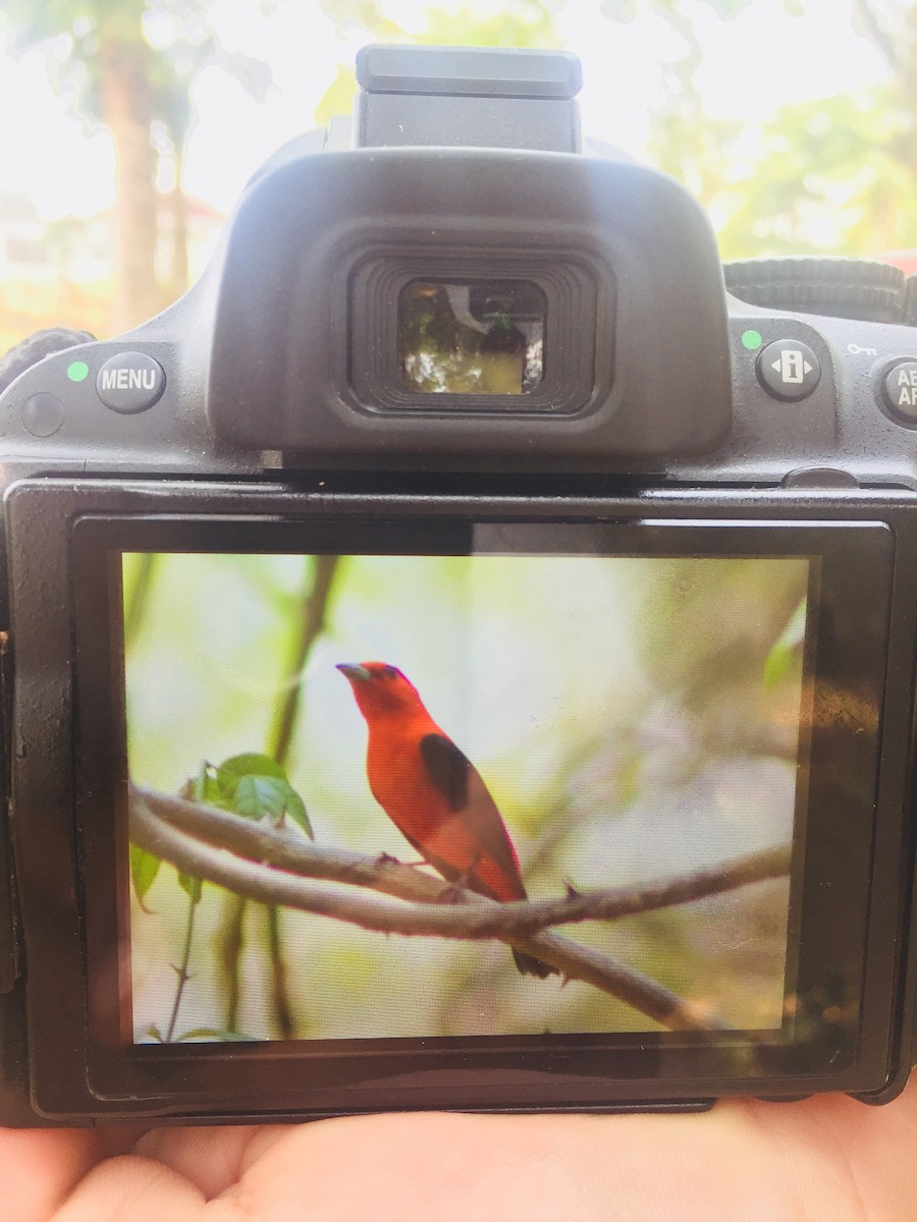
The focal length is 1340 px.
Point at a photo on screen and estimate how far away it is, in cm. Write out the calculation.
Pixel: (532, 811)
Endpoints: (146, 790), (801, 776)
Apparent size = sqrt((801 - 146)^2 + (790 - 776)^2) = 655 px
True size: about 5.9 cm
Distance = focal length * true size / apparent size = 1340 * 5.9 / 655 = 12.1 cm
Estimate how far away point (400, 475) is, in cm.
12.0
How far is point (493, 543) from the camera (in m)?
0.12
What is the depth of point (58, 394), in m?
0.12
